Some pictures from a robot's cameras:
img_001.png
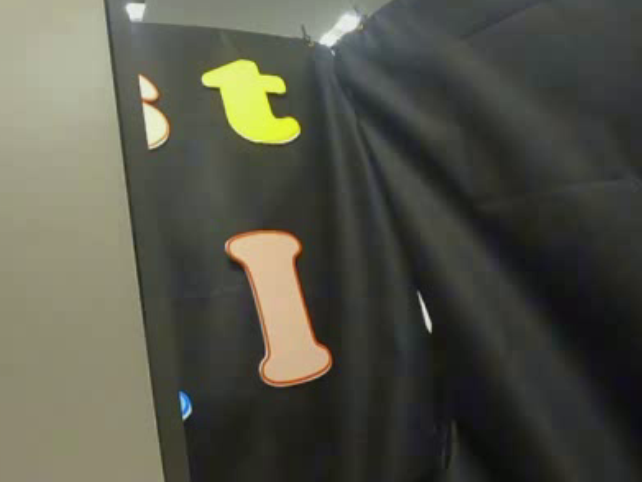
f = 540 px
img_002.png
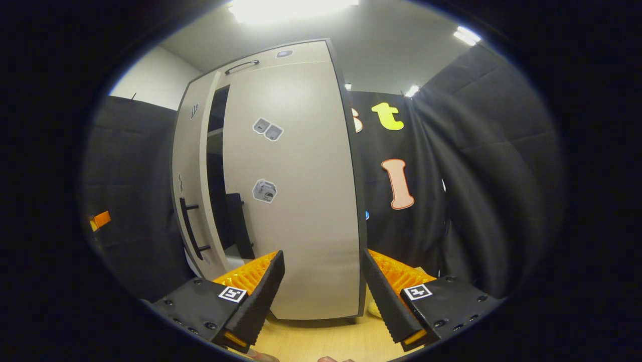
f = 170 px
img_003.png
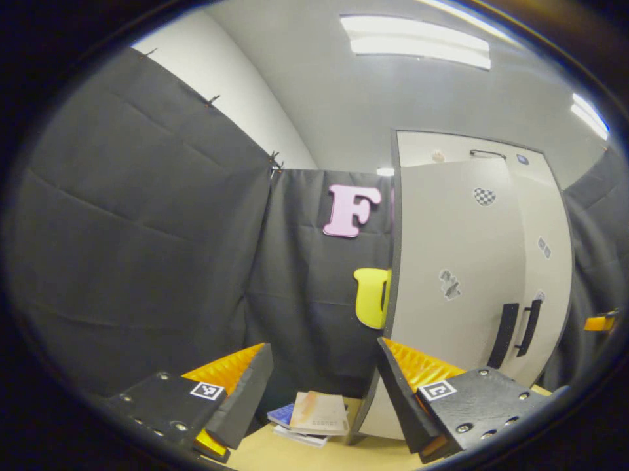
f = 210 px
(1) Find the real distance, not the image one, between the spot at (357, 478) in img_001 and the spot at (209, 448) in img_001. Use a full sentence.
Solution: The spot at (209, 448) in img_001 lies at a distance from the spot at (357, 478) in img_001 of about 32.5 cm.
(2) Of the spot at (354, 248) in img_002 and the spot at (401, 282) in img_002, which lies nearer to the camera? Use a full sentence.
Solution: Of the spot at (354, 248) in img_002 and the spot at (401, 282) in img_002, the lower depth value goes to the spot at (401, 282) in img_002.
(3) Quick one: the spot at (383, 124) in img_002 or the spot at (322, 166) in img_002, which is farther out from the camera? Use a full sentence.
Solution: Of the spot at (322, 166) in img_002 and the spot at (383, 124) in img_002, the more distant from the viewpoint is the spot at (383, 124) in img_002.
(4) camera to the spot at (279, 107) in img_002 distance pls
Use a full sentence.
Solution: Relative to the camera, the spot at (279, 107) in img_002 sits at a depth of 26.7 cm.
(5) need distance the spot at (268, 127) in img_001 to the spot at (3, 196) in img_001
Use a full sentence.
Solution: The segment joining the spot at (268, 127) in img_001 and the spot at (3, 196) in img_001 has a length of 92.4 cm.
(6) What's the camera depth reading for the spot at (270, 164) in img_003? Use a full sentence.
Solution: The distance from the camera to the spot at (270, 164) in img_003 is 133.5 cm.
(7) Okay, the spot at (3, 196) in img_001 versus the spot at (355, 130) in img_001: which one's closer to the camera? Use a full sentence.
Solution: In the comparison between the spot at (3, 196) in img_001 and the spot at (355, 130) in img_001, the closer to the camera is the spot at (3, 196) in img_001.
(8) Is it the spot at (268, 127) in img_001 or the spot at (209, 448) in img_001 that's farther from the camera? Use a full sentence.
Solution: Of the spot at (268, 127) in img_001 and the spot at (209, 448) in img_001, the one farther from the camera is the spot at (268, 127) in img_001.
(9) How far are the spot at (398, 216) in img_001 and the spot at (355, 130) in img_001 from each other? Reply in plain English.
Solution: Straight-line distance, the spot at (398, 216) in img_001 to the spot at (355, 130) in img_001: 27.3 cm.
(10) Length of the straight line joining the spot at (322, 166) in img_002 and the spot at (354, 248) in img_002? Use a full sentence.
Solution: The actual distance between the spot at (322, 166) in img_002 and the spot at (354, 248) in img_002 is close to 18.8 cm.
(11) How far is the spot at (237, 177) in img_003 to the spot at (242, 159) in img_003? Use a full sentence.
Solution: The estimated distance from the spot at (242, 159) in img_003 to the spot at (237, 177) in img_003 is 13.5 cm.
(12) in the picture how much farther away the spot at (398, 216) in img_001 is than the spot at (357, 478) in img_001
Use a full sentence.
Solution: Subtracting the depth of the spot at (357, 478) in img_001 from that of the spot at (398, 216) in img_001 gives 20.3 cm.
